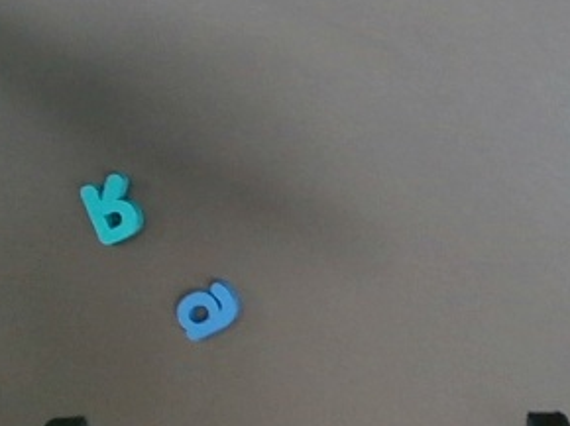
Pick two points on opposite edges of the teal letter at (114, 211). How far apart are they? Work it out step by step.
True size ≈ 3.3 cm
Opposite edges: (102, 183), (126, 239)
Apparent size = sqrt((126 - 102)^2 + (239 - 183)^2) = 61 px
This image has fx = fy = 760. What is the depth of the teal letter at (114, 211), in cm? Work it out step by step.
Distance from the camera = focal length * true size / apparent size = 760 * 3.3 / 61 = 41.1 cm
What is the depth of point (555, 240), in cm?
39.2
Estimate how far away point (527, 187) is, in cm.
39.1
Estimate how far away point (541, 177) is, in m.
0.390
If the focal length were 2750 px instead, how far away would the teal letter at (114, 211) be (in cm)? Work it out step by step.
Distance from the camera = focal length * true size / apparent size = 2750 * 3.3 / 61 = 148.8 cm
